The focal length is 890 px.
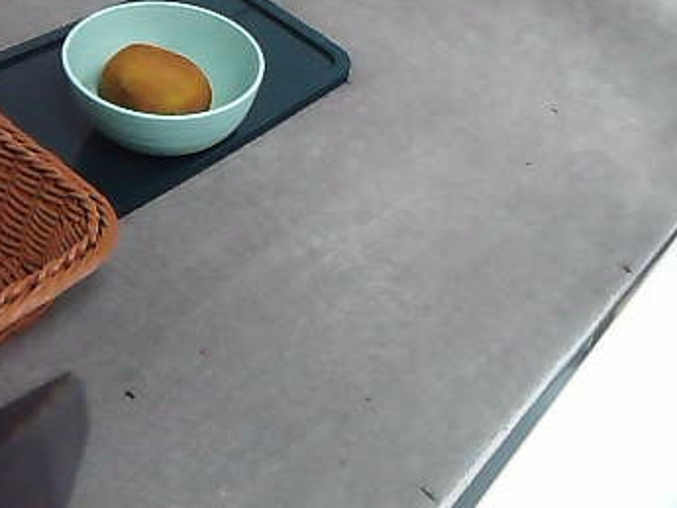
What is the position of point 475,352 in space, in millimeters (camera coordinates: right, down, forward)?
(79, 57, 516)

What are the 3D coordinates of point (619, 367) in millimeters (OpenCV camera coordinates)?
(165, 67, 521)

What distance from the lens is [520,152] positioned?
642 millimetres

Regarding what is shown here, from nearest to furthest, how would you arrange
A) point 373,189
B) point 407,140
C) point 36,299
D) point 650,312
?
point 36,299, point 650,312, point 373,189, point 407,140

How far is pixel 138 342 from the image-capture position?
48.8 cm

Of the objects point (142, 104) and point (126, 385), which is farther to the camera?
point (142, 104)

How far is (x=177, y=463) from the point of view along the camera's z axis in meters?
0.447

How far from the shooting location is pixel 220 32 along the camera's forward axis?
599 millimetres

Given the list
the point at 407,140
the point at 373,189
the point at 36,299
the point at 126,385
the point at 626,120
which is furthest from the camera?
the point at 626,120

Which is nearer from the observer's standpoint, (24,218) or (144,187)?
(24,218)

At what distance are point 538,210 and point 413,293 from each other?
124 mm

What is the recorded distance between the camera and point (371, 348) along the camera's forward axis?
507 mm

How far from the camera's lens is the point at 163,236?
0.541 meters

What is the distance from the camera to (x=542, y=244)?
581 mm

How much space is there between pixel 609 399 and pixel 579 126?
24.9 cm

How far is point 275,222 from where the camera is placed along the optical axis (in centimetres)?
56.1

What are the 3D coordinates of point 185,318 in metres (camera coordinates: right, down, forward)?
(-0.083, 0.035, 0.503)

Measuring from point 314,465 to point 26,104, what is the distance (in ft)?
1.023

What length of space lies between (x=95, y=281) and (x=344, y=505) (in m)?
0.186

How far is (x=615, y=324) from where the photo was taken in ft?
1.787

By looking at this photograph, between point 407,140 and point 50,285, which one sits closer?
point 50,285

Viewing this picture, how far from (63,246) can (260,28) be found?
0.284m

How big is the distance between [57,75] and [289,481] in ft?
1.095
